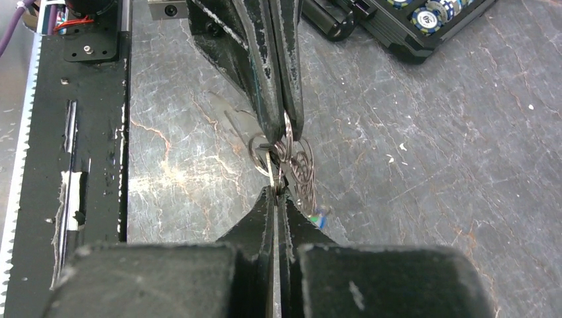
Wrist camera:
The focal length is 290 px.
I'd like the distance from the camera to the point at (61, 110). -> 0.366 m
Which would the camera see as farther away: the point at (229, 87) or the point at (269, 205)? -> the point at (229, 87)
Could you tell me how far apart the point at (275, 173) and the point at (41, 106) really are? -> 0.388 m
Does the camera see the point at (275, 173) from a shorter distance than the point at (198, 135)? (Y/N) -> Y
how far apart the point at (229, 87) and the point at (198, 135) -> 0.079 m
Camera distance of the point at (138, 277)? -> 0.031 m
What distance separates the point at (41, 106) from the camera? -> 0.367 m
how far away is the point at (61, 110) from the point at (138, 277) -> 0.435 m
